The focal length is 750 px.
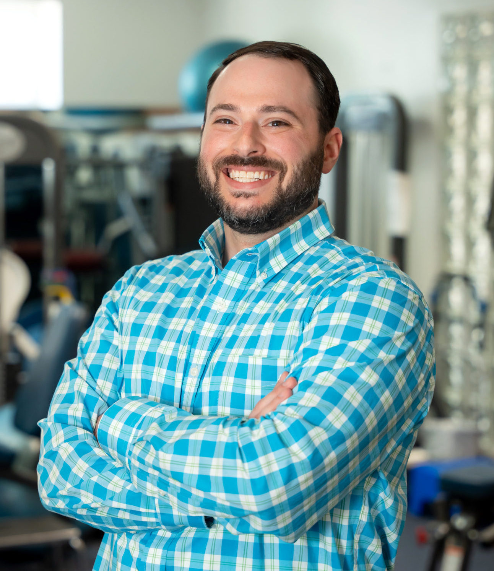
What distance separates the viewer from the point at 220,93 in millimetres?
1268

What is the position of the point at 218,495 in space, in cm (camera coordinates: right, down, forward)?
(-4, 27, 97)

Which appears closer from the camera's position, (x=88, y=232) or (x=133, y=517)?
(x=133, y=517)

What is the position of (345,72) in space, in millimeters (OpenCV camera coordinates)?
(703, -1518, 5336)

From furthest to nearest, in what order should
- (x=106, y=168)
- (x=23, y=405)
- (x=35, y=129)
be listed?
1. (x=106, y=168)
2. (x=35, y=129)
3. (x=23, y=405)

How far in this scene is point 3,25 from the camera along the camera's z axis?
735cm

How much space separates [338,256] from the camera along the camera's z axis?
1.20 m

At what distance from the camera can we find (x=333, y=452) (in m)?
0.97

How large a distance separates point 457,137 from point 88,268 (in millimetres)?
3592

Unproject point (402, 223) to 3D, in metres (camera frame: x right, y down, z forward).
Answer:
(0.92, -0.37, 4.44)

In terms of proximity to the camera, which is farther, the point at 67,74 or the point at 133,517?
the point at 67,74

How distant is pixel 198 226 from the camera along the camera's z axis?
5.09 m

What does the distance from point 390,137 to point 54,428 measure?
3715mm

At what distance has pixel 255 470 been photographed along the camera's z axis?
3.14 feet

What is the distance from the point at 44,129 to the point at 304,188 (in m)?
2.90

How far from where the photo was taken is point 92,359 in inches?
51.0

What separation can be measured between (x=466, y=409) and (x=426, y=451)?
1.66 feet

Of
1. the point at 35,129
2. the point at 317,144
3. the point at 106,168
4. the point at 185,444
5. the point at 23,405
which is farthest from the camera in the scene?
the point at 106,168

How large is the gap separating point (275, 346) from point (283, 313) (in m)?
0.06

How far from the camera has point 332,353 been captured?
1040 mm

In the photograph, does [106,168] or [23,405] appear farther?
[106,168]

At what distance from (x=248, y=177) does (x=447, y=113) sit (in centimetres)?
362

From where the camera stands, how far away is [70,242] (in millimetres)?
7367
